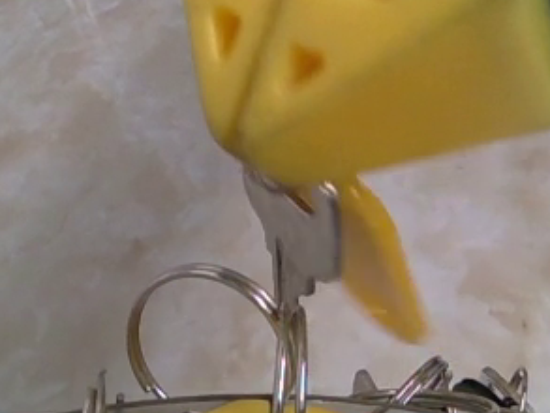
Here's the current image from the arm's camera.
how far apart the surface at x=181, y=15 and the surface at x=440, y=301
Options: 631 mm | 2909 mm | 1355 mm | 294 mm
294 mm
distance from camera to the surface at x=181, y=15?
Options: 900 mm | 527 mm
527 mm
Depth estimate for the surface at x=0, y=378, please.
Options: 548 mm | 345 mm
345 mm
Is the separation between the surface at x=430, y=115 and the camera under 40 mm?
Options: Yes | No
No
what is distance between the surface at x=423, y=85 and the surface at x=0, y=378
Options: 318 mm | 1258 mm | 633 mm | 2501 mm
318 mm
